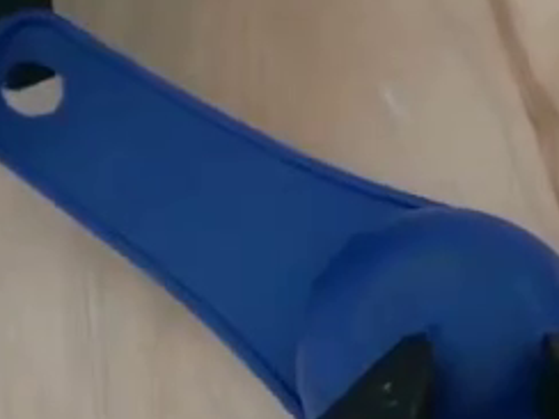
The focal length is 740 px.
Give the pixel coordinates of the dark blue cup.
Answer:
(447,344)

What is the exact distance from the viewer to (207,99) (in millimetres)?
143

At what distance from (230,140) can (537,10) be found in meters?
0.06

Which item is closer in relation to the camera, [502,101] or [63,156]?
[502,101]

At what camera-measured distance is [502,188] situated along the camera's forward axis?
0.394ft

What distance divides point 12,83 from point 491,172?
93 millimetres

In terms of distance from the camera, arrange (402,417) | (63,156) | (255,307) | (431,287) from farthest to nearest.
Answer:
(63,156), (255,307), (431,287), (402,417)

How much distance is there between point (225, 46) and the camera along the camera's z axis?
0.14m

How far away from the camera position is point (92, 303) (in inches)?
5.39

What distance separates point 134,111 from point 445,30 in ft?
0.19

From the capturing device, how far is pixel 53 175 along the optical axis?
14.7 cm

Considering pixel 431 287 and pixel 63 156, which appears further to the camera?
pixel 63 156

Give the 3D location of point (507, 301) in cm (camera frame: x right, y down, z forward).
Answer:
(3.3, 1.3, 10.3)

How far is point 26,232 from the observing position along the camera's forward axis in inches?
5.72

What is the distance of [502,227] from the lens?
10.9 centimetres

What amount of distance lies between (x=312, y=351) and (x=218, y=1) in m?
0.07

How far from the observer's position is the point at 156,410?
127 millimetres

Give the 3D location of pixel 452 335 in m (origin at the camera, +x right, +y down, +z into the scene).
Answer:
(0.025, 0.018, 0.103)
